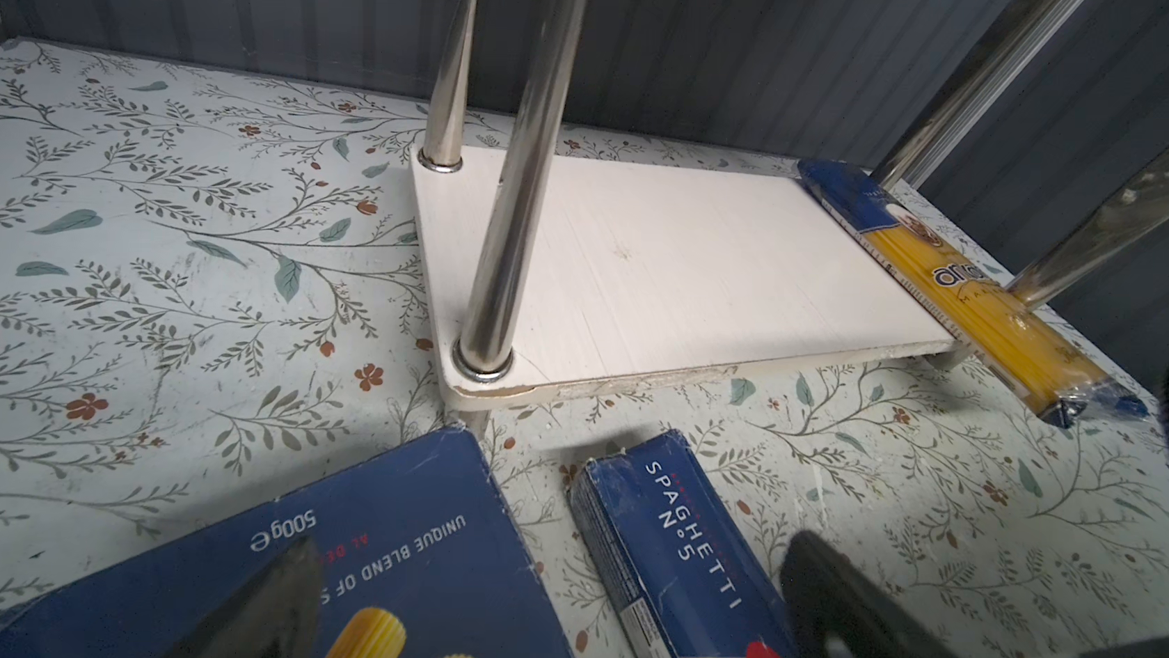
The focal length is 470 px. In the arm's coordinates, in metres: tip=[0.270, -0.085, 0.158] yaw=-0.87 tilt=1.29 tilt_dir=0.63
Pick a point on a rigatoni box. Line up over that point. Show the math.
Rigatoni box: at (390, 568)
Where the gripper would land: (487, 656)
Error right in the picture ≈ -0.034 m
Error up in the picture ≈ 0.021 m
Picture right, in the arm's axes = (cos(yaw), sin(yaw)) = (cos(-0.87), sin(-0.87)) = (0.645, -0.764)
Picture up, in the arm's axes = (-sin(yaw), cos(yaw)) = (0.764, 0.645)
Move = error right × picture right + error up × picture up = -0.034 × (0.645, -0.764) + 0.021 × (0.764, 0.645) = (-0.006, 0.040) m
New position = tip + move = (0.270, -0.085) + (-0.006, 0.040) = (0.264, -0.045) m
Distance to move = √((-0.006)² + 0.040²) = 0.040 m
Lined up already (within 0.02 m)? 0.040 ≥ 0.02, so no
